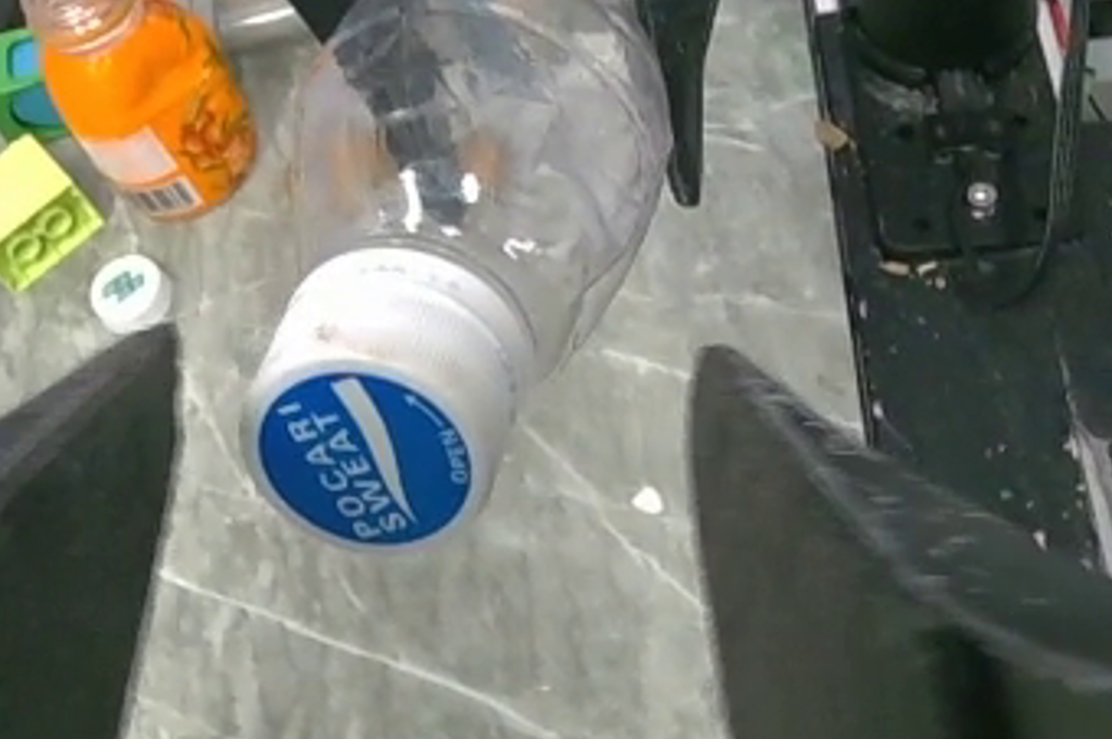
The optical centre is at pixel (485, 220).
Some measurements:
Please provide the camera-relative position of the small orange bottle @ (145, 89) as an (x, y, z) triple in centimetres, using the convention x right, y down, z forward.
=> (-12.7, -4.9, 47.6)
